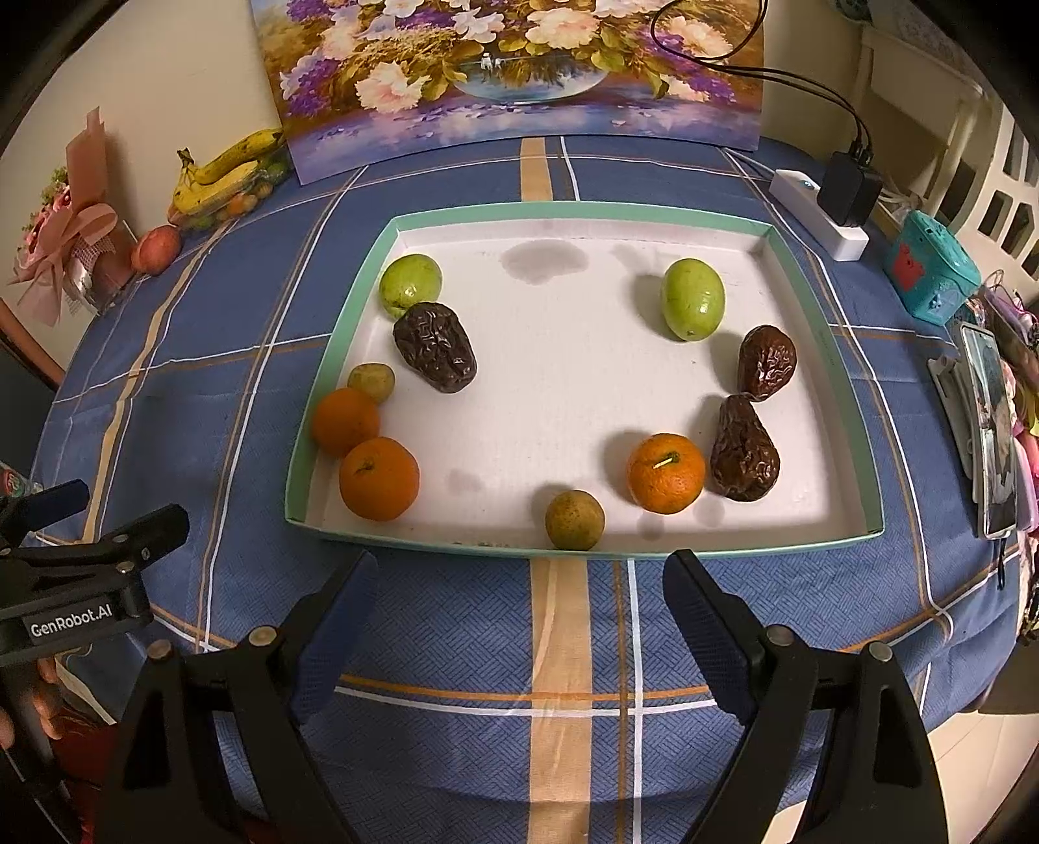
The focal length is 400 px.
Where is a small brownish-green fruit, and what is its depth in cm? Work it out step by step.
Position in the image: (575, 520)
Edge pixels: (575, 490), (575, 550)
Span in pixels = 550 - 490 = 60 px
Real span ≈ 2.5 cm
Distance from the camera = focal length × real span / span in pixels = 400 × 2.5 / 60 = 16.7 cm
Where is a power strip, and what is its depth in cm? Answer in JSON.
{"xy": [791, 189], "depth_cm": 26.1}
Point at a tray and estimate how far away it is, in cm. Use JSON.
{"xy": [553, 288], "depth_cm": 24.2}
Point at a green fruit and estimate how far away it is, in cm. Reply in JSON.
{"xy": [690, 291], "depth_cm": 18.9}
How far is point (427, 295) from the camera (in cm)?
22.1
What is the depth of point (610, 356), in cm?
21.5
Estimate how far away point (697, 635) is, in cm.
8.2
